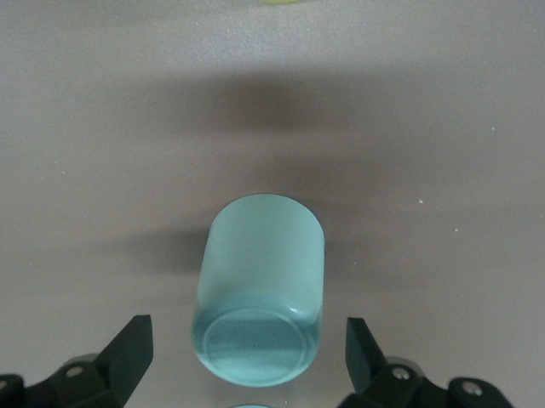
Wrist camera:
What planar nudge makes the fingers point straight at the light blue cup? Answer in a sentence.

The sideways and vertical offset from the gripper's axis to the light blue cup is 0.4 cm to the right and 2.1 cm up.

